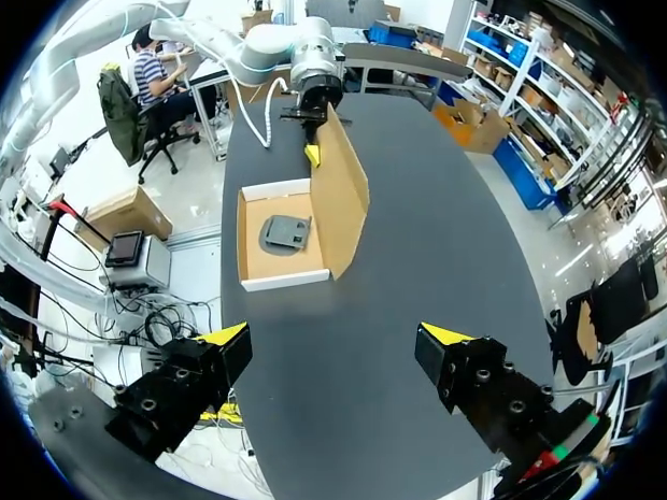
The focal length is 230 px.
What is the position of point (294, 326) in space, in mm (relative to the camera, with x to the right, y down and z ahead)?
(-63, 122, 344)

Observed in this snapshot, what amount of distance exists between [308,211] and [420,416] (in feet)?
1.43

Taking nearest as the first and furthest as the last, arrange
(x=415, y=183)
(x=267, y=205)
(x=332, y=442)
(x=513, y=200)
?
(x=332, y=442) → (x=267, y=205) → (x=415, y=183) → (x=513, y=200)

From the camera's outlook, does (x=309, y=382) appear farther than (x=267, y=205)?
No

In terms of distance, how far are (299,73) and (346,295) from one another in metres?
0.43

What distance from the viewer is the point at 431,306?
373mm

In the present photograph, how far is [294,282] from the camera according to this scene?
36.1 cm

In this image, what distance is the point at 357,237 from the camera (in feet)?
0.83

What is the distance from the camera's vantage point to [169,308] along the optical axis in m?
0.90

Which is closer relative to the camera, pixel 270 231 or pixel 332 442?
pixel 332 442

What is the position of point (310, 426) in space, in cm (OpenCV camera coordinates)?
(-3.7, 27.4, 27.3)

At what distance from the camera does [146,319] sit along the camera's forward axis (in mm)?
813

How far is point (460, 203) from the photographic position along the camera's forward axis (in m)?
0.49

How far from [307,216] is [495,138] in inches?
93.05

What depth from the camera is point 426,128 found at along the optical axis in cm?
63.0

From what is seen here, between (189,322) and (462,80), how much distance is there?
3092 millimetres

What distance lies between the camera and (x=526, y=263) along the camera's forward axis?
433 mm
